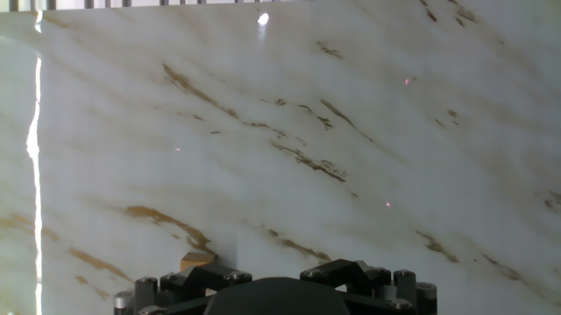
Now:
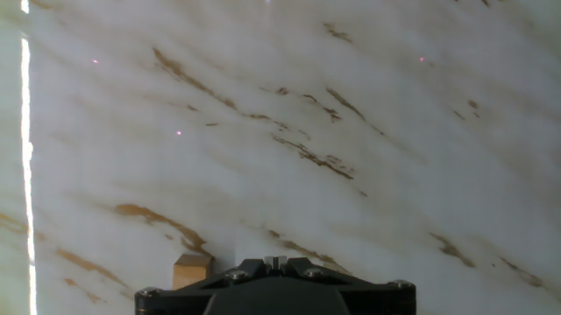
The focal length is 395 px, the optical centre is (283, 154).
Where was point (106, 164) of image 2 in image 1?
[117, 169]
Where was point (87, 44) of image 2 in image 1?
[102, 59]
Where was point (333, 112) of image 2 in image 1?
[326, 121]
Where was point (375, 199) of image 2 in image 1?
[366, 201]
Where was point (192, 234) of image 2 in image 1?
[197, 234]
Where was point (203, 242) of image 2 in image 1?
[207, 241]
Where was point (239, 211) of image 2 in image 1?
[241, 212]
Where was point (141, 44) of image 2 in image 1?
[152, 59]
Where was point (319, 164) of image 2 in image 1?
[314, 168]
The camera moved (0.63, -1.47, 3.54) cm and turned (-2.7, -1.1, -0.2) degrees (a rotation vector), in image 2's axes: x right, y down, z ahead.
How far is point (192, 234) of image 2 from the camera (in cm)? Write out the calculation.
Same point in image 1: (197, 234)
Lens distortion: small
Without the rotation = (197, 234) rotated by (2.7, 1.1, 0.2) degrees = (205, 214)
Disparity in y = 214 − 234 = -20 px
Pixels from centre = 214 − 154 = 60 px
Depth = (focal length × move down − pixels from centre × move ahead) ÷ disparity = (395 × (-1.47) − 60 × 3.54) ÷ (-20) = (-580.65 − 212.4) ÷ (-20) = -793.05 ÷ (-20) = 39.7 cm
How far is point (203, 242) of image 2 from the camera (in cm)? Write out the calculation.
Same point in image 1: (207, 241)
Lens distortion: small
Without the rotation = (207, 241) rotated by (2.7, 1.1, 0.2) degrees = (215, 221)
Disparity in y = 221 − 242 = -21 px
Pixels from centre = 221 − 154 = 67 px
Depth = (focal length × move down − pixels from centre × move ahead) ÷ disparity = (395 × (-1.47) − 67 × 3.54) ÷ (-21) = (-580.65 − 237.18) ÷ (-21) = -817.83 ÷ (-21) = 38.9 cm
